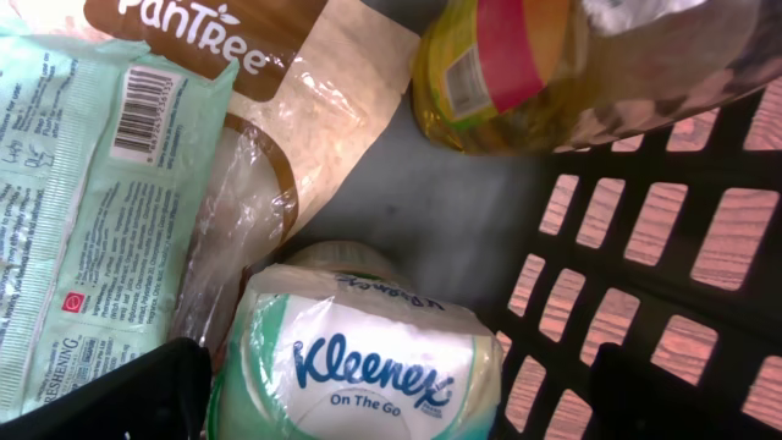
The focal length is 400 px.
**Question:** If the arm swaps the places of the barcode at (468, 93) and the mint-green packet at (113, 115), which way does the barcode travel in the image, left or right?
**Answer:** left

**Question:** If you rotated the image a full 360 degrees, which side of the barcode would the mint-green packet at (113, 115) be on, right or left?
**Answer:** left

